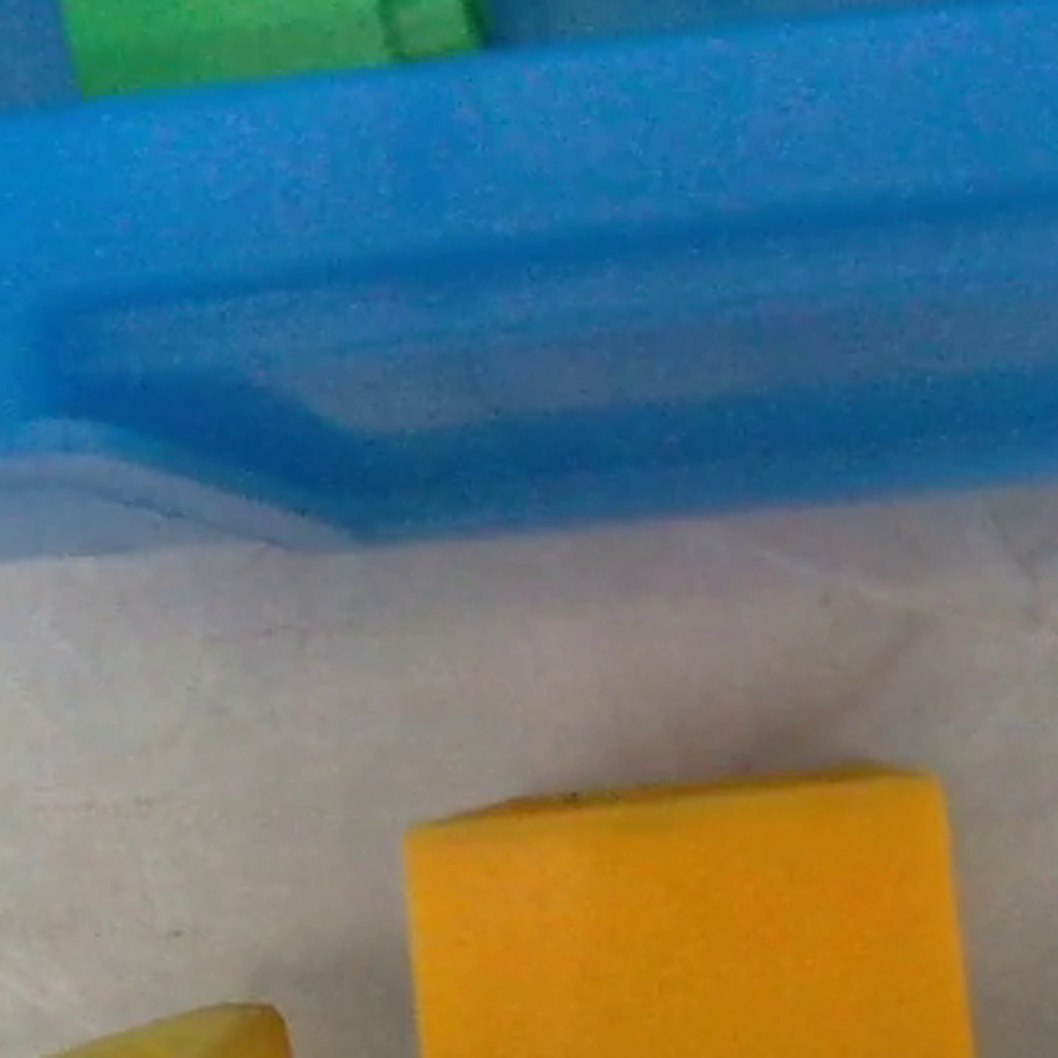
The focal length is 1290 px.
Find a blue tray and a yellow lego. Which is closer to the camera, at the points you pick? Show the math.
Blue tray: pixel (853, 175), depth ≈ 5.1 cm
Yellow lego: pixel (663, 964), depth ≈ 7.3 cm
Depths: 5.1 < 7.3
Closer: blue tray
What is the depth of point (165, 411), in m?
0.061
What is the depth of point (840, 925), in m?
0.073
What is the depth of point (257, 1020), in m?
0.087
